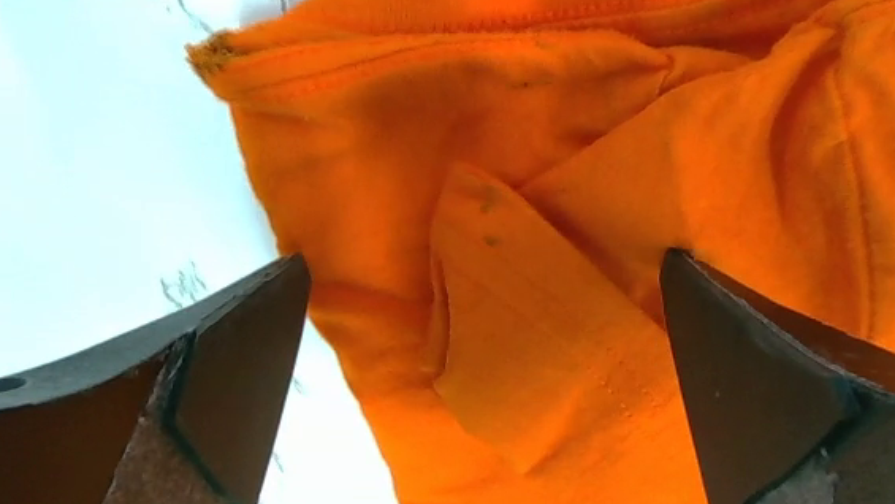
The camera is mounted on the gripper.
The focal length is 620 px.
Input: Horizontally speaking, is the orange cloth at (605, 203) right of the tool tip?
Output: Yes.
